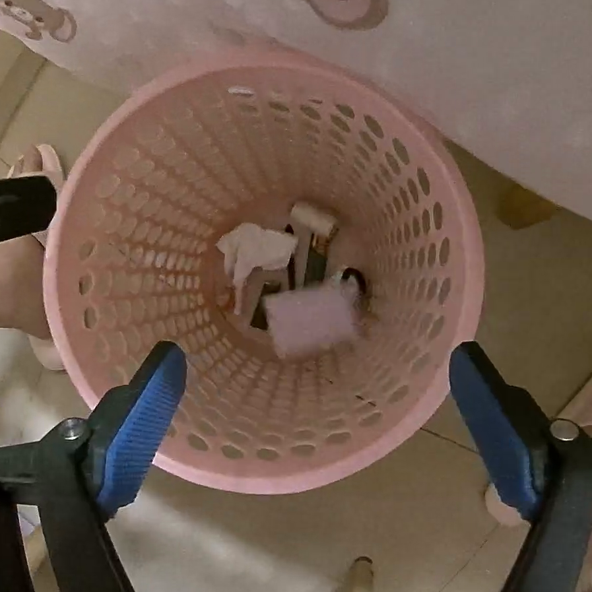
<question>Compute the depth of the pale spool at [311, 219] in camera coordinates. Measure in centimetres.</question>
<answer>About 40.6 centimetres.</answer>
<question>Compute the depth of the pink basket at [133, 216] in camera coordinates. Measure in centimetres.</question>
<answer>About 27.0 centimetres.</answer>
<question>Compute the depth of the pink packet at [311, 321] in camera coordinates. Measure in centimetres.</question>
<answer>About 39.2 centimetres.</answer>
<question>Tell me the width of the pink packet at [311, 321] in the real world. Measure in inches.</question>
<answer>Probably around 3.5 inches.</answer>
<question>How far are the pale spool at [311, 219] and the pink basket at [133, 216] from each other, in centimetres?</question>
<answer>It comes to 18.5 centimetres.</answer>
